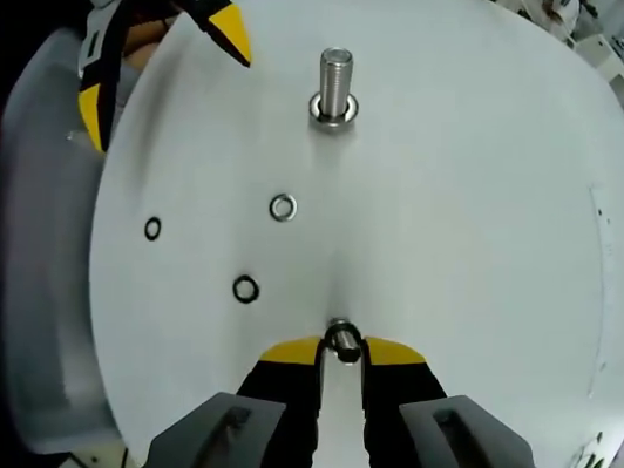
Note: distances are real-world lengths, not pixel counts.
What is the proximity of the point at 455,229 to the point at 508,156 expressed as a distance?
0.103 meters

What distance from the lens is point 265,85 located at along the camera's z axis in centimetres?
19.0

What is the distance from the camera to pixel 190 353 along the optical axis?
6.04 inches

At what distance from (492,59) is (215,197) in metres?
0.357

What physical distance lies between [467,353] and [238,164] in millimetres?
223

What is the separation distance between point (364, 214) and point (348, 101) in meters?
0.084

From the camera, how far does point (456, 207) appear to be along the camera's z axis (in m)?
0.163

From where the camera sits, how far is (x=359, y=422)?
139 millimetres

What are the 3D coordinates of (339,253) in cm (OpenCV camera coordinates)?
(1.8, 1.3, 16.1)

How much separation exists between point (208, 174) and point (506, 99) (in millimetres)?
310

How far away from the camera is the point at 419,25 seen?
20.5cm

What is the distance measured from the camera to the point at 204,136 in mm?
183

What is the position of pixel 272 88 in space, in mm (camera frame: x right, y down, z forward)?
(-36, -126, 189)

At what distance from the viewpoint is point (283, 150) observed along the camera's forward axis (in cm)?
17.7

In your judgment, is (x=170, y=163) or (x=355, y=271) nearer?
(x=355, y=271)

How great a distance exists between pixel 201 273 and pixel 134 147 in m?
0.150

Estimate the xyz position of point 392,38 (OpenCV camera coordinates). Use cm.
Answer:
(8.2, -21.5, 19.9)

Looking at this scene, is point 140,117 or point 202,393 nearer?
point 202,393

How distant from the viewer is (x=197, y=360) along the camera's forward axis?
15.2 cm

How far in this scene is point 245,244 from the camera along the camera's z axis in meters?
0.165
